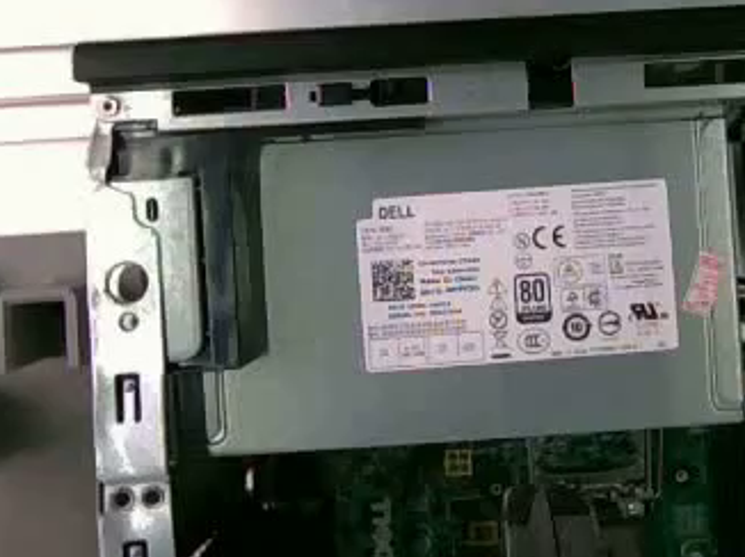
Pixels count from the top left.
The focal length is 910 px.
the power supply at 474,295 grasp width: 7.7 cm
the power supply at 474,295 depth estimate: 22.4 cm
